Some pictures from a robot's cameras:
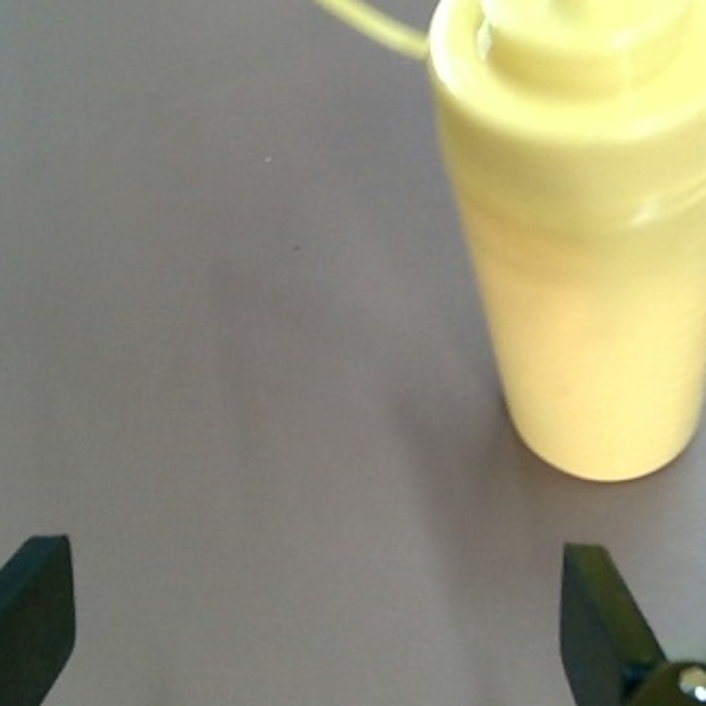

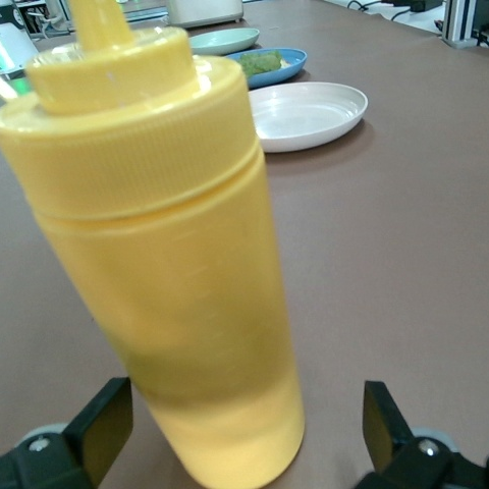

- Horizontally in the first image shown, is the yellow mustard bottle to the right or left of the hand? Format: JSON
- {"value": "right"}
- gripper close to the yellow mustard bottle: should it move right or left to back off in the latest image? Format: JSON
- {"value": "right"}
